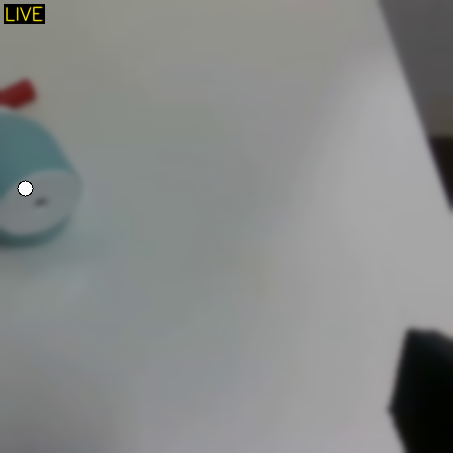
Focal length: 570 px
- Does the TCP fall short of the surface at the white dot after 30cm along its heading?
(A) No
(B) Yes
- (A)
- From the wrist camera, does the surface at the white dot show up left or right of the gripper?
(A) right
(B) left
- (B)
